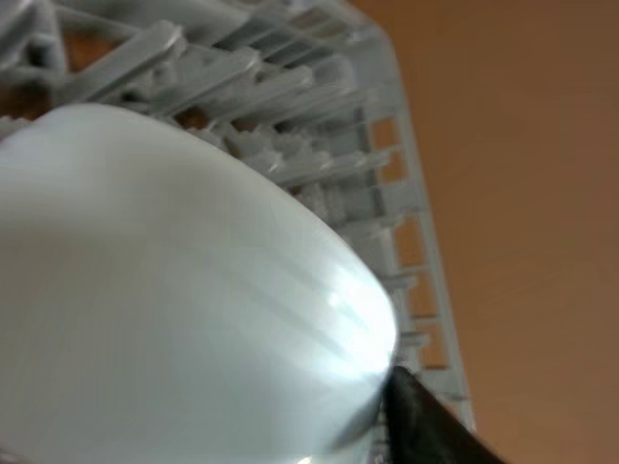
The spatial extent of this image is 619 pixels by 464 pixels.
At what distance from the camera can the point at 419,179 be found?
398mm

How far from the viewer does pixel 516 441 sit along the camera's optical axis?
1.794 feet

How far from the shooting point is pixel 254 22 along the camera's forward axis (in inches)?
10.45

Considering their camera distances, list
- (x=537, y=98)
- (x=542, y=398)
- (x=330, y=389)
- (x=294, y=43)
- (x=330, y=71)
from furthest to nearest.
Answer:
(x=542, y=398) → (x=537, y=98) → (x=330, y=71) → (x=294, y=43) → (x=330, y=389)

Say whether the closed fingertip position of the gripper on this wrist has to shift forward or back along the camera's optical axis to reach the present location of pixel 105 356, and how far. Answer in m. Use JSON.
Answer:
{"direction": "back", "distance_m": 0.019}

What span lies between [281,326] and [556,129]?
1.542ft

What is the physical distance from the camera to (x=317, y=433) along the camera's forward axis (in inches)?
3.33

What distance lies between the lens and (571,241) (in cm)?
46.6

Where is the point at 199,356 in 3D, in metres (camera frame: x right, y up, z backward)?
(-0.021, -0.024, -0.080)

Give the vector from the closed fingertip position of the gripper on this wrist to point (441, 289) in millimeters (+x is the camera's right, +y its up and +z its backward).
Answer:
(130, -22, -315)

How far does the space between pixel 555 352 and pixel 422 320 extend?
8.32 inches

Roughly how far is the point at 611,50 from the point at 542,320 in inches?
11.82

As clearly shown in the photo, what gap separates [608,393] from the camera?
19.09 inches

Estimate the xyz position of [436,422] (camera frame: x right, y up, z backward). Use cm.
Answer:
(2.0, -3.0, -6.7)

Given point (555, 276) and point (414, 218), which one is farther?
point (555, 276)

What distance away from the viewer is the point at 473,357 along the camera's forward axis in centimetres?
54.2

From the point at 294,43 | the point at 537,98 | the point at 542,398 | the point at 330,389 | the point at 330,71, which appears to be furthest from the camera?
the point at 542,398

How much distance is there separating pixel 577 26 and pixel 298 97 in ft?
1.020

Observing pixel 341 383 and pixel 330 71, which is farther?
pixel 330 71

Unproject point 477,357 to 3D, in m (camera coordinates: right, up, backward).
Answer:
(0.218, -0.163, -0.541)

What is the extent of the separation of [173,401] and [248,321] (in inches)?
0.78

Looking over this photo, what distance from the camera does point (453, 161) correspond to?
0.506 m

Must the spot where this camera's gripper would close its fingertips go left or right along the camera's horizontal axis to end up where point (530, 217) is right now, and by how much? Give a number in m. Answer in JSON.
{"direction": "right", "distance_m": 0.255}

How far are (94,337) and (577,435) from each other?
61.8 centimetres

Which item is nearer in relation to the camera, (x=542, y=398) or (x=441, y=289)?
(x=441, y=289)

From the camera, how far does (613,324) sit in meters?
0.466

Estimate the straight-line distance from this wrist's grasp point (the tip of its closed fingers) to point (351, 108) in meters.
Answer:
0.347
